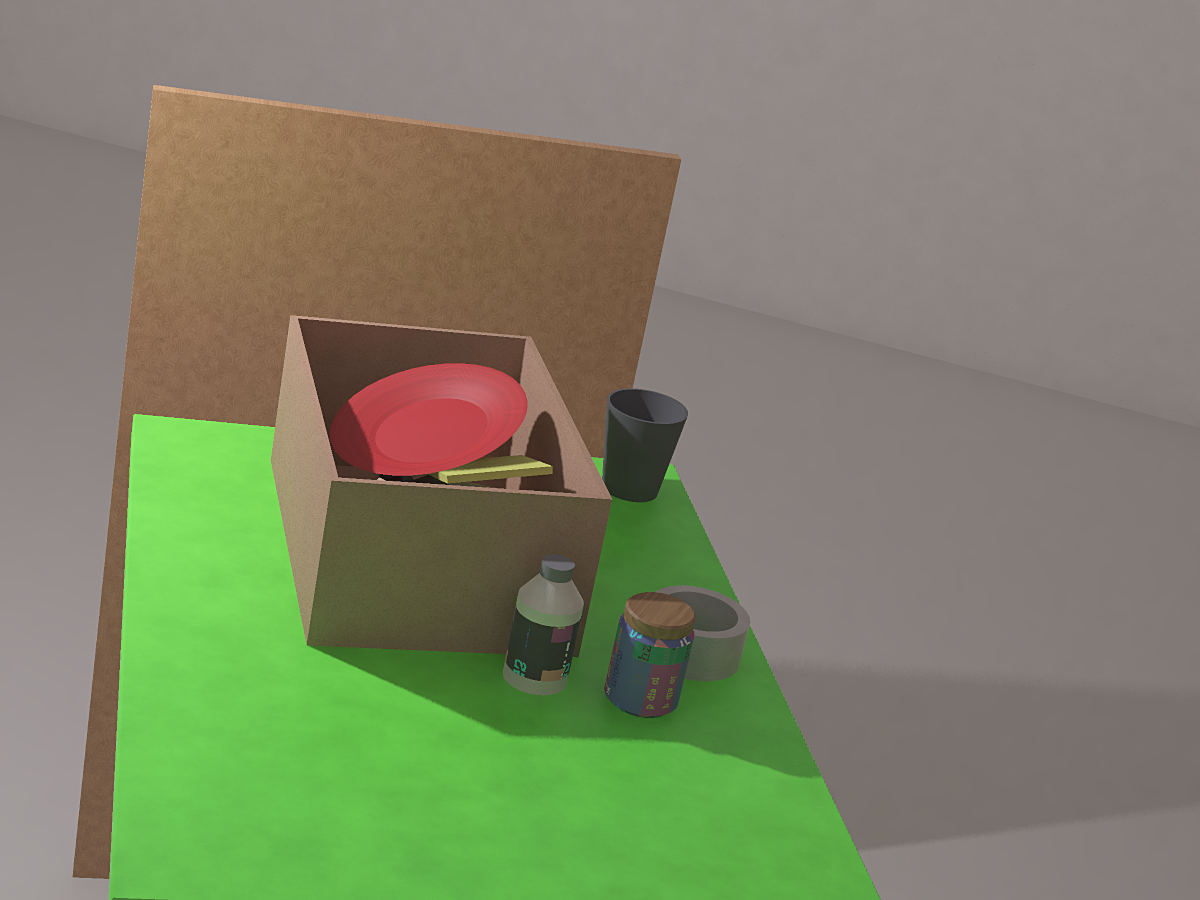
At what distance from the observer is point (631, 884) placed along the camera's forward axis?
1.647 metres

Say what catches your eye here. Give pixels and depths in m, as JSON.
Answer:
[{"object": "plate", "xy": [428, 419], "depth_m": 2.081}, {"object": "jar", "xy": [650, 655], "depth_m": 1.847}]

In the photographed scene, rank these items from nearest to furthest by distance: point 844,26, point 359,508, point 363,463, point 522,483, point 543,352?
point 359,508, point 363,463, point 522,483, point 543,352, point 844,26

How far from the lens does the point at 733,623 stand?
2.002 meters

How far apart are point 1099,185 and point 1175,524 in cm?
94.6

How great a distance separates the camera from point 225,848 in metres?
1.589

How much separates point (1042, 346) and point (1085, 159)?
50.3cm

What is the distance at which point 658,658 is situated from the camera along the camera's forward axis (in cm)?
184.8

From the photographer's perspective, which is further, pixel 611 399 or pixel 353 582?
pixel 611 399

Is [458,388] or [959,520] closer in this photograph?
[458,388]

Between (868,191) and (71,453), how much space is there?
7.404 feet

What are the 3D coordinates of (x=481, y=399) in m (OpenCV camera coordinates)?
(-0.121, -0.051, 2.093)

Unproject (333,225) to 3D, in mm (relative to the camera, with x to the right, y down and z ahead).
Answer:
(-323, -272, 2493)

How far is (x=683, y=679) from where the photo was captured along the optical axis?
1.884 m

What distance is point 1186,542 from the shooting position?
462.6 cm

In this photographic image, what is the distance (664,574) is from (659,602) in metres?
0.270

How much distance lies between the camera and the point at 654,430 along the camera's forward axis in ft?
7.357

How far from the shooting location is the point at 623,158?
2522 mm
